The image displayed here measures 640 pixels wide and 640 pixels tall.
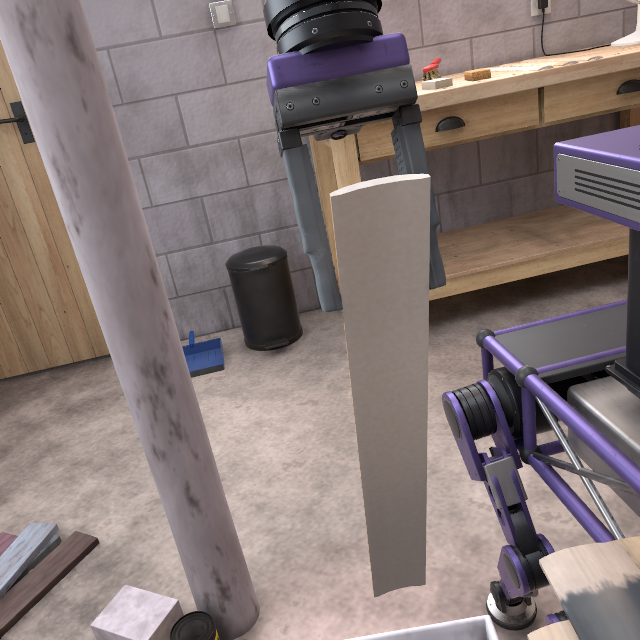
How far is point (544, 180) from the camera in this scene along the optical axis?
275.2 centimetres

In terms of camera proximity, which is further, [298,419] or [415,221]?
[298,419]

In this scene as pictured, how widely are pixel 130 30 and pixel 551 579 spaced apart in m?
2.39

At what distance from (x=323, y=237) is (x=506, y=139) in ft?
8.31

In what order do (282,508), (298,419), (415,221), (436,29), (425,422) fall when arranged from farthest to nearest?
1. (436,29)
2. (298,419)
3. (282,508)
4. (425,422)
5. (415,221)

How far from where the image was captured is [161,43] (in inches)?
89.93

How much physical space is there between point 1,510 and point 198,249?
1241 millimetres

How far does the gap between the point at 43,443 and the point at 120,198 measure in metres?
1.49

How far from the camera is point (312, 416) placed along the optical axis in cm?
196.8

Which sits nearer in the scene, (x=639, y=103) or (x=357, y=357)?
(x=357, y=357)

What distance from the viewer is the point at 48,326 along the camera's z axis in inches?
102.88

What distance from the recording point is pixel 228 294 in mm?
2686

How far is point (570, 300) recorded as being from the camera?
2418 millimetres

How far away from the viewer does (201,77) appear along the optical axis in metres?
2.35

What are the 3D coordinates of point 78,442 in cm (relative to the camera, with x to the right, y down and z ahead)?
(-81.6, 41.4, 207.3)

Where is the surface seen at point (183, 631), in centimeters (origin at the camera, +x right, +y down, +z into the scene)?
(-26.2, 59.8, 117.6)

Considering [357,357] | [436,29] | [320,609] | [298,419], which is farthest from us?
[436,29]

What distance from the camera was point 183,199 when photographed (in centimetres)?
250.4

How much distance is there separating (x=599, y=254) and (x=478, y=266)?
478 mm

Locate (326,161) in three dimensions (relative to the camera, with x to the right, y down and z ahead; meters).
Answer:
(0.026, -0.632, 2.444)

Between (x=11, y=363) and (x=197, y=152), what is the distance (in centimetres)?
121.6

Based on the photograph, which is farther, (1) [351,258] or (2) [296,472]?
(2) [296,472]

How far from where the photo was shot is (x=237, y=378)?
7.547 feet
